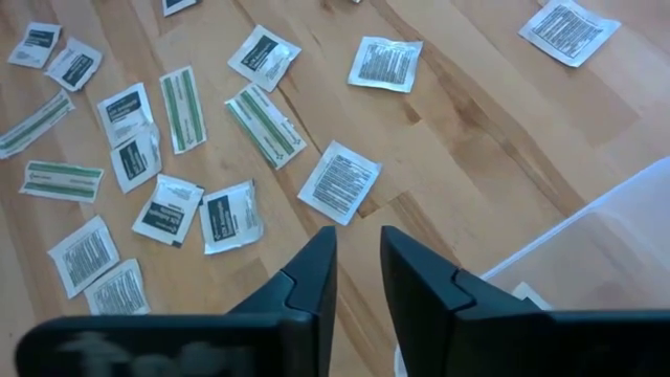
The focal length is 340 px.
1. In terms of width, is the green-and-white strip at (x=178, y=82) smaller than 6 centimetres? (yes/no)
Yes.
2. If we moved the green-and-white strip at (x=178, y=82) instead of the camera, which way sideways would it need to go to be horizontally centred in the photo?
right
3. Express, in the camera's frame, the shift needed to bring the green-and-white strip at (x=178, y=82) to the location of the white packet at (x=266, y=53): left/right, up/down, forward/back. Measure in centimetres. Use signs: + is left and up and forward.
[-9.1, +2.3, -1.2]
